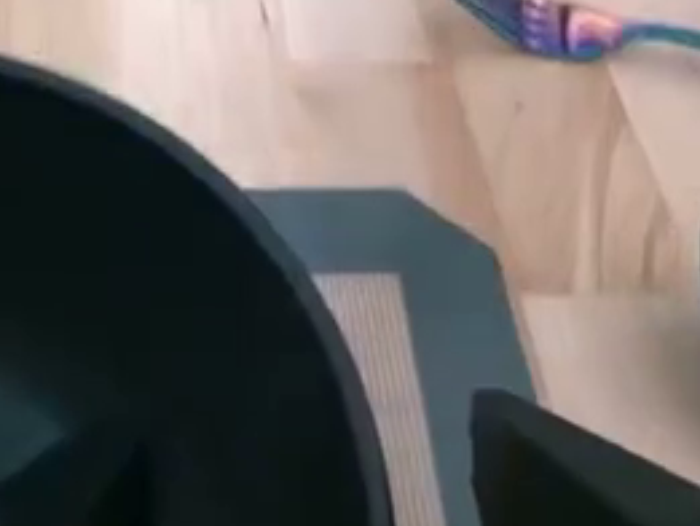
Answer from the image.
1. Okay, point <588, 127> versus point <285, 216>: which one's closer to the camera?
point <285, 216>
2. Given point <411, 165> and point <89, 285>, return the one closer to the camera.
point <89, 285>
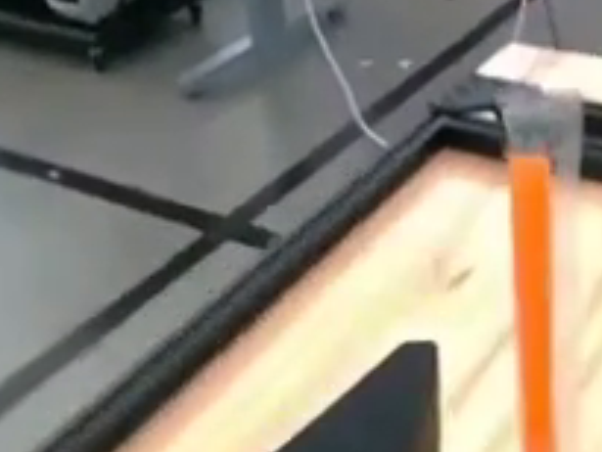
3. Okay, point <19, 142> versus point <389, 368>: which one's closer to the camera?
point <389, 368>
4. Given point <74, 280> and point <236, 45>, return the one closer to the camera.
point <74, 280>
